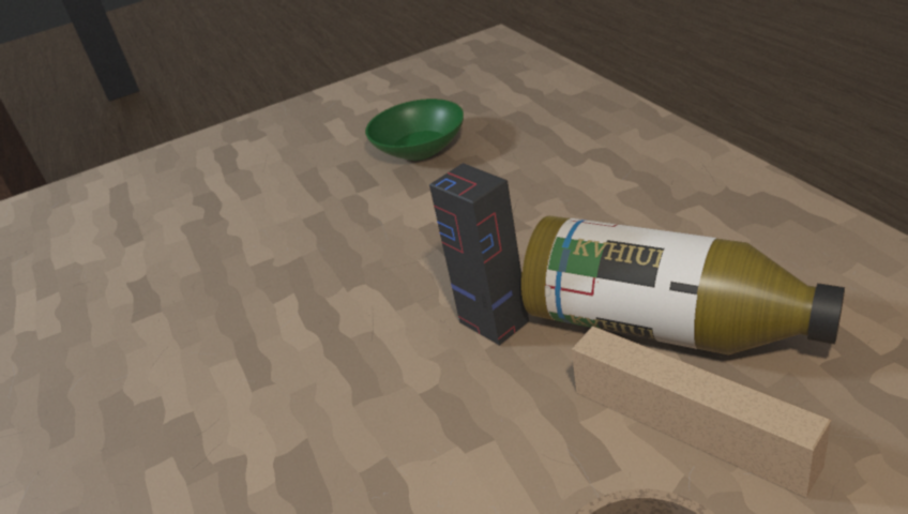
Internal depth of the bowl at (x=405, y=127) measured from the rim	2.1 centimetres
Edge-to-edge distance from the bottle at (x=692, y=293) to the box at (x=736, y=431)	1.5 centimetres
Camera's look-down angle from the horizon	36°
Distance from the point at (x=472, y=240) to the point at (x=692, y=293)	11.9 centimetres
